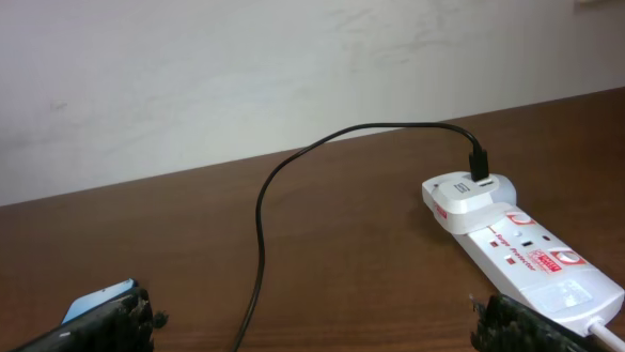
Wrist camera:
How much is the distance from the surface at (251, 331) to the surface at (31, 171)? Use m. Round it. It comes to 0.68 m.
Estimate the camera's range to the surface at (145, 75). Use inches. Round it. Estimated at 24 in.
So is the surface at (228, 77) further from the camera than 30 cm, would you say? Yes.
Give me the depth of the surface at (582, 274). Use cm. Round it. 24 cm or so.
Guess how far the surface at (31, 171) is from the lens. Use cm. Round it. Maybe 72 cm.
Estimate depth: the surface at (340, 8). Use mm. Approximately 520 mm.
